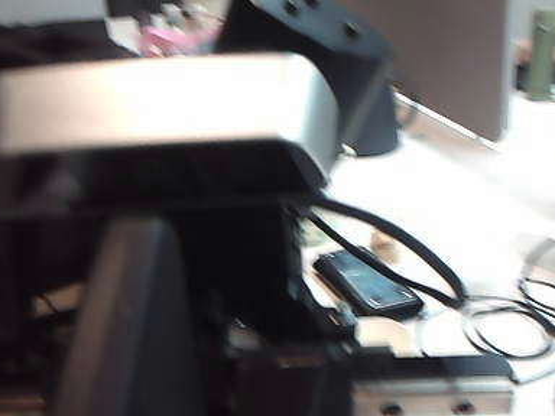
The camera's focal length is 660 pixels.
Measured from the camera, the surface at (44, 122) is fourteen centimetres away.
The surface at (281, 357) and the surface at (470, 260) sit about eighty-one centimetres from each other.
When the surface at (140, 129) and the surface at (470, 260) are compared by distance to the camera, the closer is the surface at (140, 129).
The distance from the camera to the surface at (120, 207) is sixteen centimetres.
Seen from the camera, the surface at (359, 296) lies at a depth of eighty-two centimetres.
